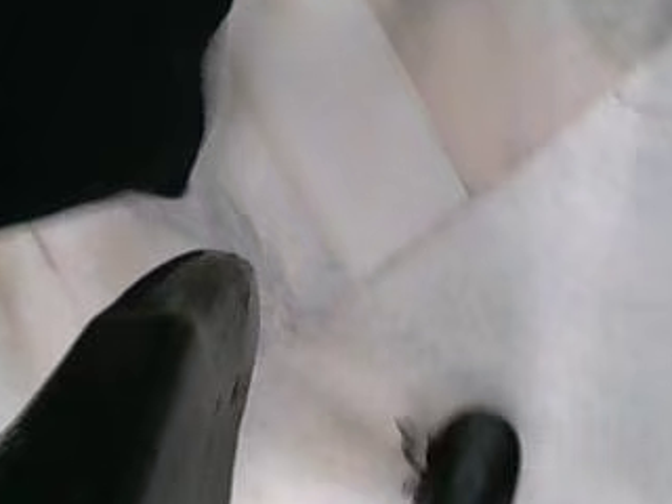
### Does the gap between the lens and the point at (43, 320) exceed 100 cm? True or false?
False

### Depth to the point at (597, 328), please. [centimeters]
62.5 cm

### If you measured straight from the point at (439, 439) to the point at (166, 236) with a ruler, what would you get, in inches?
10.8 in

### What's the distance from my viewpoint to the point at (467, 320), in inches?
25.4 in

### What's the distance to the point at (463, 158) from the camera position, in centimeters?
64.9 cm

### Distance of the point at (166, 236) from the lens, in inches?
27.8 in

